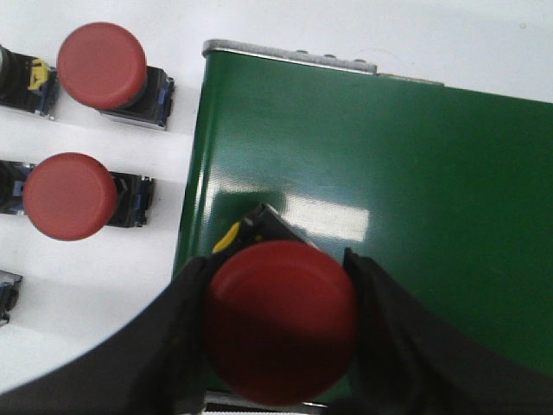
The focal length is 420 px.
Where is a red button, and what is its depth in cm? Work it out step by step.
Location: (282, 320)
Endpoints: (205, 322), (356, 322)
Size in the image = 356 - 205 = 151 px
Actual size ≈ 3.7 cm
Depth = focal length · actual size / size in the image = 420 · 3.7 / 151 = 10.3 cm
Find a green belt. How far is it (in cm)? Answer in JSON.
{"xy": [389, 191], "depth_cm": 19.4}
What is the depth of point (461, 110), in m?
0.197
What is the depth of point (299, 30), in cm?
26.7
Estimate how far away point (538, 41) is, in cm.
27.5
